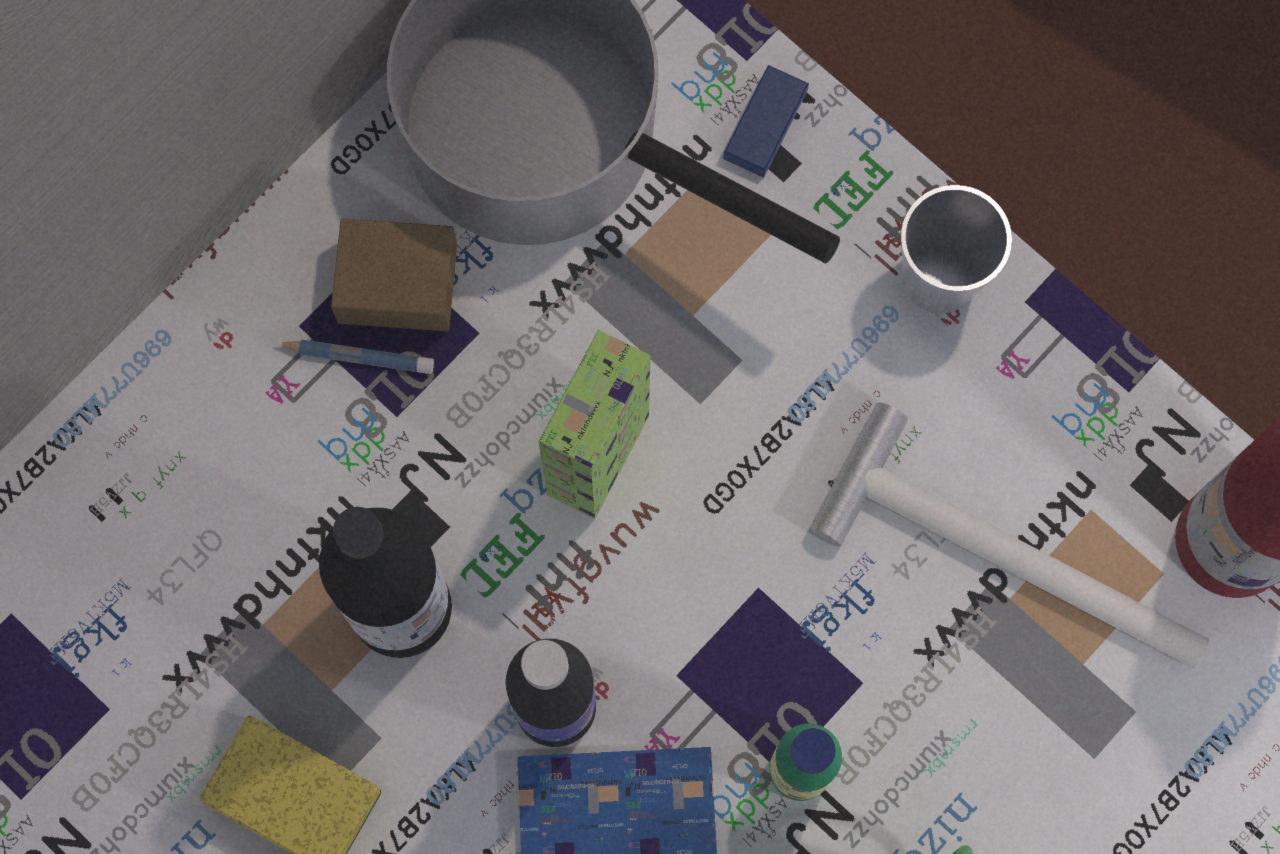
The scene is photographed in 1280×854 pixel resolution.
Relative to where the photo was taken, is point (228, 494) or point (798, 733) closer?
point (798, 733)

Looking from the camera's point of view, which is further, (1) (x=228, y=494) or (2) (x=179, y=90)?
(1) (x=228, y=494)

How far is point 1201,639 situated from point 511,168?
631 millimetres

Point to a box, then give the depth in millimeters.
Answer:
(596, 424), 1690 millimeters

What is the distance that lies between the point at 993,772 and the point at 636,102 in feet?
1.908

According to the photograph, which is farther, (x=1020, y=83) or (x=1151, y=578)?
(x=1020, y=83)

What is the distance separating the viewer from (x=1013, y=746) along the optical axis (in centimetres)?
182.0

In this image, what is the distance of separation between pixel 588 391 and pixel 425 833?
1.180ft

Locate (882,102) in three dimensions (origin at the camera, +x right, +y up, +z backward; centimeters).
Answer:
(28.4, 38.0, -290.2)

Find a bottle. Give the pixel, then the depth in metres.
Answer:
(805, 762), 1.681 metres

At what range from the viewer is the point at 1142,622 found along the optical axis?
71.50 inches

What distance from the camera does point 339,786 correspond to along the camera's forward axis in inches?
70.05

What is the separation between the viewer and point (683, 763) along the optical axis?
5.928ft

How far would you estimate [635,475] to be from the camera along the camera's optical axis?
6.125 feet

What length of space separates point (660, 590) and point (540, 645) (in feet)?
0.839

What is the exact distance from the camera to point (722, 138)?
1929mm

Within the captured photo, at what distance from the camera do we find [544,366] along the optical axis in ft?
6.189

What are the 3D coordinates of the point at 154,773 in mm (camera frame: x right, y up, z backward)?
(-356, -254, -1814)

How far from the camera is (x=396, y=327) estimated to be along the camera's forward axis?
1.892 m
